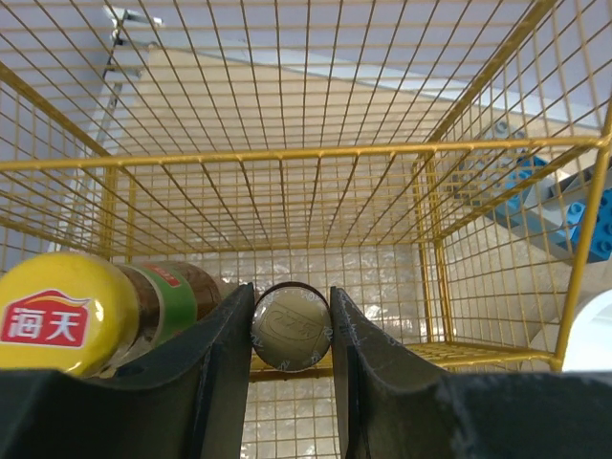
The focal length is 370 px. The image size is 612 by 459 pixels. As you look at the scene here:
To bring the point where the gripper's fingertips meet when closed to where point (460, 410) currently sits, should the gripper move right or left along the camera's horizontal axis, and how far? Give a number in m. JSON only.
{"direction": "right", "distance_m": 0.022}

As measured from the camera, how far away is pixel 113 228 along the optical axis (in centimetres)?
30.3

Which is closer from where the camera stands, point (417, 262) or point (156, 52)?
point (417, 262)

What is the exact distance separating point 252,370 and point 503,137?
0.267m

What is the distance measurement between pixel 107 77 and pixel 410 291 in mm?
345

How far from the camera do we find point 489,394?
32mm

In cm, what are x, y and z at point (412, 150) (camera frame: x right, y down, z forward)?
(3.3, -2.7, 12.3)

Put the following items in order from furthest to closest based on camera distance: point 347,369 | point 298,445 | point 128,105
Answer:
1. point 128,105
2. point 298,445
3. point 347,369

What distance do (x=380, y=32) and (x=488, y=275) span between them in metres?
0.242

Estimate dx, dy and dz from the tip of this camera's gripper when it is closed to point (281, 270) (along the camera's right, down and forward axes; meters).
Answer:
(-0.017, 0.007, 0.163)

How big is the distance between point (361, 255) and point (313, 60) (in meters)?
0.193

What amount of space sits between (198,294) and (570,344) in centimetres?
22.6

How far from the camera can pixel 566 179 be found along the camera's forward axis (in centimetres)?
26.4

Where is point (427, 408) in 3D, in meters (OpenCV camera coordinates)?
(0.013, 0.019, 0.041)

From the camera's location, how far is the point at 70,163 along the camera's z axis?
0.396 feet

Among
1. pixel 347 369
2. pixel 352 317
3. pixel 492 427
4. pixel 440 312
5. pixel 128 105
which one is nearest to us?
pixel 492 427

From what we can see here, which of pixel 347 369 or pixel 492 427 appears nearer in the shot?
pixel 492 427

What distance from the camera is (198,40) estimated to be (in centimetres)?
35.7

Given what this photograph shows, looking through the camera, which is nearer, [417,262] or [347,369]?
[347,369]

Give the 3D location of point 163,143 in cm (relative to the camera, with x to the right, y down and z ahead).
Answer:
(-13.8, -8.2, 34.5)

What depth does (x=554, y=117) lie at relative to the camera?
354mm

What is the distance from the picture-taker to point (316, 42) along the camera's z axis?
1.164ft

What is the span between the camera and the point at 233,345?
10.6cm

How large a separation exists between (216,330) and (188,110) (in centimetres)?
30.4

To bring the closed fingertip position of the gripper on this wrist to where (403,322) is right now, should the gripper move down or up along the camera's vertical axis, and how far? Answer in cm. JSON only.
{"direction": "down", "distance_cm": 5.0}

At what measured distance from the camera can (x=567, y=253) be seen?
308mm

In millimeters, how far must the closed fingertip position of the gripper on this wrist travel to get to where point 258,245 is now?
172
